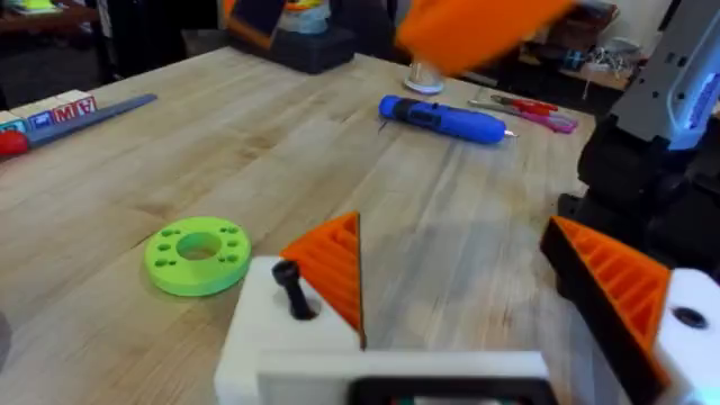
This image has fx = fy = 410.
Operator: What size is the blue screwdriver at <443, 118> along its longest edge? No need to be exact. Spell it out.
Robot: Eight inches
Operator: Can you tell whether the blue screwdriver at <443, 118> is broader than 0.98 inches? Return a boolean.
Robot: True
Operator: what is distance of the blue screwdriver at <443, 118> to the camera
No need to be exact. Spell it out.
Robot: Twenty-six inches
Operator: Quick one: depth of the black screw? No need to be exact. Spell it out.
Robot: Six inches
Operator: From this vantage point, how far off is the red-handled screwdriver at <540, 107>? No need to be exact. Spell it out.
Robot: Thirty-two inches
